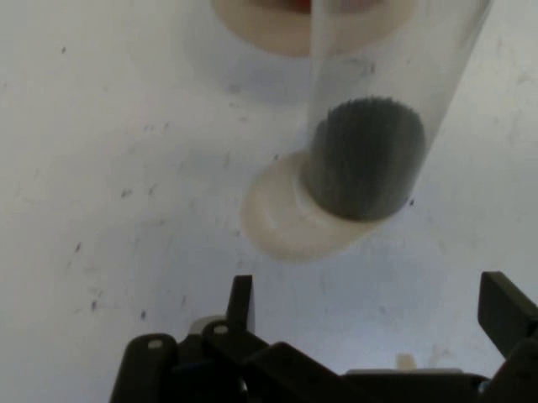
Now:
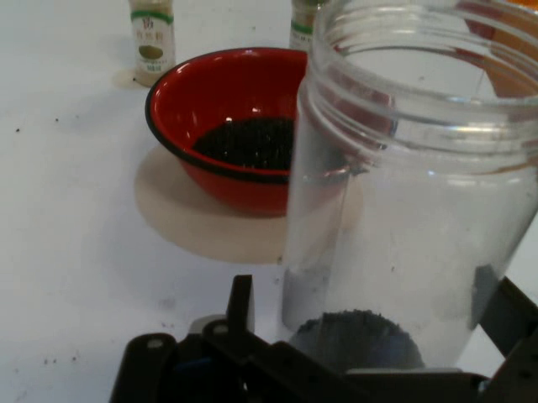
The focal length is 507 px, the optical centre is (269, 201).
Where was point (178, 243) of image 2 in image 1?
[243, 40]
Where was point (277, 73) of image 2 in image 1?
out of view
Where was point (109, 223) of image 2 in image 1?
[186, 20]
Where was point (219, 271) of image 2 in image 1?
[276, 65]
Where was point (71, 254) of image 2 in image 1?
[158, 47]
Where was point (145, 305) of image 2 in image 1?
[216, 90]
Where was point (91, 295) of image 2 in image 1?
[175, 80]
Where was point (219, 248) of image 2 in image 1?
[277, 45]
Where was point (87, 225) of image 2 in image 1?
[168, 21]
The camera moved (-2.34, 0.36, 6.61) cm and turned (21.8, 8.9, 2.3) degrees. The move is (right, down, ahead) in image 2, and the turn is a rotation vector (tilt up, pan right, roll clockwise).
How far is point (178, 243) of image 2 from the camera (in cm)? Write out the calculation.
In image 1: (243, 40)
Lens distortion: small
With the camera's turn undone = (243, 40) rotated by (-21.8, -8.9, -2.3) degrees = (162, 240)
Disparity in x = 162 - 178 = -16 px
Pixels from centre = 162 - 269 = -107 px
Depth = (focal length * move right - pixels from centre * move ahead) / disparity = (507 * (-2.34) - (-107) * 6.61) / (-16) = (-1186.38 - (-707.27)) / (-16) = -479.11 / (-16) = 29.9 cm
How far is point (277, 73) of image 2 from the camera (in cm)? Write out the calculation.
In image 1: out of view, so can't triangulate
Depth: about 38.7 cm
